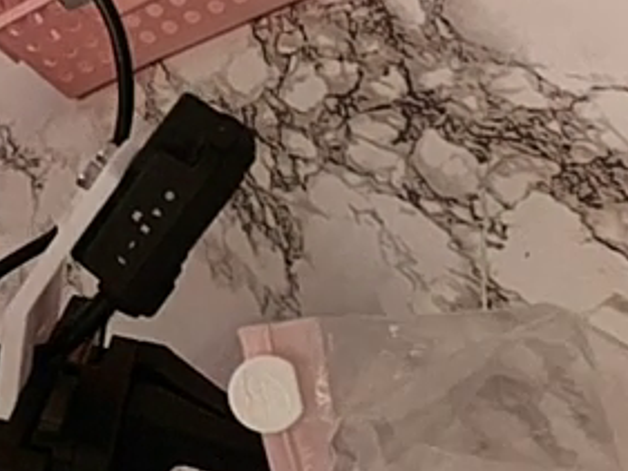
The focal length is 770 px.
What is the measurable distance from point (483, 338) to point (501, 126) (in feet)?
0.325

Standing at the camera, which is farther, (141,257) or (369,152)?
(369,152)

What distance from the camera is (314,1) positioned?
1.345 ft

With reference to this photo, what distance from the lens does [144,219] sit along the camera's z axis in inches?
7.19

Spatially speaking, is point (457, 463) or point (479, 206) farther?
point (479, 206)

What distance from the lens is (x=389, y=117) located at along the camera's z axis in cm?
35.0

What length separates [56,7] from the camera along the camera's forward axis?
1.266 feet

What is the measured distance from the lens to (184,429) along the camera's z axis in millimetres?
201

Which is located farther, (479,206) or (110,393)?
(479,206)

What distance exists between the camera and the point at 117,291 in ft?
0.615

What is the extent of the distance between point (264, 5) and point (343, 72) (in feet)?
0.236

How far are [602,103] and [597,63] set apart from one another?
2.2 centimetres

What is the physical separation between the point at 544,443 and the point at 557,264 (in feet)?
0.231

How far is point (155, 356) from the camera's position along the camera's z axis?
0.225 meters

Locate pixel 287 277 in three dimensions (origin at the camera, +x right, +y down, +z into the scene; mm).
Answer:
(-12, 18, 334)

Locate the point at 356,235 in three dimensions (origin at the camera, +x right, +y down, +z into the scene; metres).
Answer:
(0.018, 0.000, 0.328)

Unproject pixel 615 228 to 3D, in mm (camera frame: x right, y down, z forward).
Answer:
(115, -2, 279)

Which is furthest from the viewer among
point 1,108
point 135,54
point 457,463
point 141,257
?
point 1,108

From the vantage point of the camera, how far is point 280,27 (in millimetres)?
411

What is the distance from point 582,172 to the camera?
0.971 feet

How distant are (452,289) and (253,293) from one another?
90 millimetres

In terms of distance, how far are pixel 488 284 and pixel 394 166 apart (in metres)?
0.074

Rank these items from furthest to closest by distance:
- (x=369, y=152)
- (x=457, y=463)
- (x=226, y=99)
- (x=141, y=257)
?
(x=226, y=99)
(x=369, y=152)
(x=457, y=463)
(x=141, y=257)
